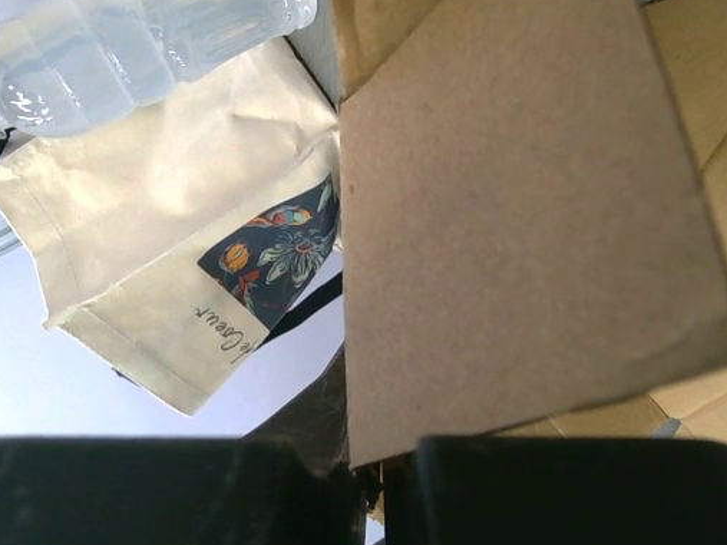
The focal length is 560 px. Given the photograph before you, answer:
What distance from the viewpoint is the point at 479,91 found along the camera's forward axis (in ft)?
0.247

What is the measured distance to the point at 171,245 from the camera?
426 mm

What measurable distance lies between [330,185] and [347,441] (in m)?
0.405

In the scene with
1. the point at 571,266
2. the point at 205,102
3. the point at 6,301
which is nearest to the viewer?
the point at 571,266

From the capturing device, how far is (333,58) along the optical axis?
36.0cm

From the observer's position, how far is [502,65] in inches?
2.87

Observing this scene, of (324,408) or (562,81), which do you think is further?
(324,408)

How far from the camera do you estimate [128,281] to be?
434mm

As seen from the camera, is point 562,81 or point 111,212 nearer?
point 562,81

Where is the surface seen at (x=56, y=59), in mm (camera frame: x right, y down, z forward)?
(-148, -103, 276)

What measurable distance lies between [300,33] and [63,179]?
22.0 centimetres

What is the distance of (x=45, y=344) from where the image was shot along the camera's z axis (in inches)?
29.88

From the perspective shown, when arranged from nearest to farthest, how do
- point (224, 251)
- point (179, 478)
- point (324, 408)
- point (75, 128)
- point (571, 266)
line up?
1. point (179, 478)
2. point (571, 266)
3. point (324, 408)
4. point (75, 128)
5. point (224, 251)

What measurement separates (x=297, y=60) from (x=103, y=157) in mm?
173

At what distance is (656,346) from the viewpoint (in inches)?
2.06

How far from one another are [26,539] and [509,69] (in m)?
0.069

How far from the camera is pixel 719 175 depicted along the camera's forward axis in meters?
0.138

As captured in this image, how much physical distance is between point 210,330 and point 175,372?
0.044 meters

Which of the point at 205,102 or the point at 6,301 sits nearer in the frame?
the point at 205,102

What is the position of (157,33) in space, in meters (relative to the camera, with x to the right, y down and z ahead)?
(-0.105, -0.121, 0.290)

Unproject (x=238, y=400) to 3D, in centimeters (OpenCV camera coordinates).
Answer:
(-16.9, 17.5, 76.9)

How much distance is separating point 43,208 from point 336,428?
0.445m

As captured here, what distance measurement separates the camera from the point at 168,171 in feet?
1.463
